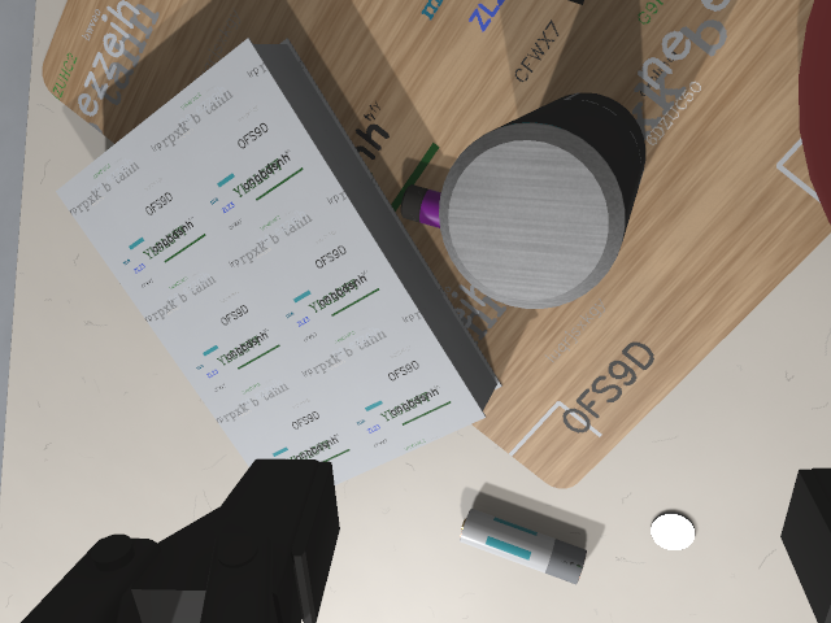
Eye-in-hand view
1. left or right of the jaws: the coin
right
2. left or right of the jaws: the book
left
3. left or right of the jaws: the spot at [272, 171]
left
